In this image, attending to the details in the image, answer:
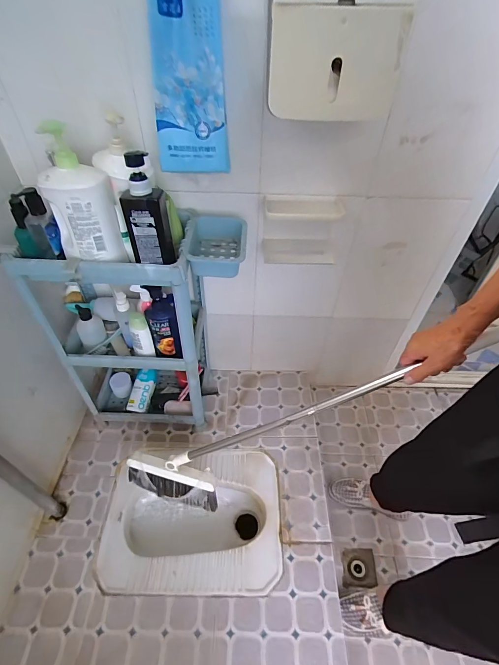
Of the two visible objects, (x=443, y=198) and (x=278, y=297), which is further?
(x=278, y=297)

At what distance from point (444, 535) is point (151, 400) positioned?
100.3cm

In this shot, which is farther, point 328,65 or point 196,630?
point 196,630

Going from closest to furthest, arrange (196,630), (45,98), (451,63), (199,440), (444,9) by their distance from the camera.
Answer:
(444,9) < (451,63) < (45,98) < (196,630) < (199,440)

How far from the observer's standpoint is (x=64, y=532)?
0.948m

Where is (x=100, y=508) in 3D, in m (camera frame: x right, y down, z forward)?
(-0.431, 0.509, 0.988)

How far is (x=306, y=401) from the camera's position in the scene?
1228 mm

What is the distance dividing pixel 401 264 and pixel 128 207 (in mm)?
730

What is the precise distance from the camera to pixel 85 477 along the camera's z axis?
104.5cm

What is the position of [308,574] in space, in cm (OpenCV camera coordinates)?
(15.1, 61.4, 86.8)

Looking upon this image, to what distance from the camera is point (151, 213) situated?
61.9 centimetres

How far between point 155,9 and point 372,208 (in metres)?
0.570

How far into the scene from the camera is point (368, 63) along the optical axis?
20.60 inches

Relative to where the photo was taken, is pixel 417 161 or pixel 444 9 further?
pixel 417 161

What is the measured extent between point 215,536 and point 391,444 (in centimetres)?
67.8

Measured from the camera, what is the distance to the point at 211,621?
0.812m

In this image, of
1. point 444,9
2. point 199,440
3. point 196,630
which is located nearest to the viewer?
point 444,9

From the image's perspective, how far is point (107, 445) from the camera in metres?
1.098

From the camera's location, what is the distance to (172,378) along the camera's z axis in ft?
4.165

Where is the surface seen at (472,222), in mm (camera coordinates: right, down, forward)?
(557, -276, 853)

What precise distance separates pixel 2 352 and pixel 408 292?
118.8cm

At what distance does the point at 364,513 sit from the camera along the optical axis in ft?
3.501

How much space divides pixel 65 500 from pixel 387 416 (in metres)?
1.110
